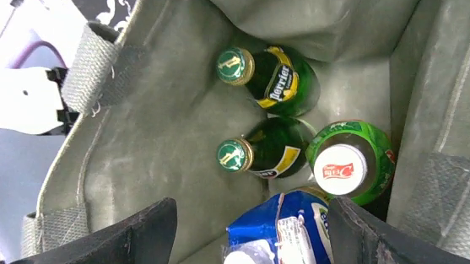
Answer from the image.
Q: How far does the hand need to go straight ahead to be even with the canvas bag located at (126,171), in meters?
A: Approx. 0.073 metres.
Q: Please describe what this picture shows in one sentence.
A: The picture shows a grey fabric container holding two green Perrier bottles, a rounded green item with a red-and-white top, and a blue and white item, with dark gripper fingers visible at the lower edge.
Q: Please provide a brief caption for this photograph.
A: Green bottles in a grey fabric container
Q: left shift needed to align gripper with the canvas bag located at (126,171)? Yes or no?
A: Yes.
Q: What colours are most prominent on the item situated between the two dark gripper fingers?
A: Blue and white
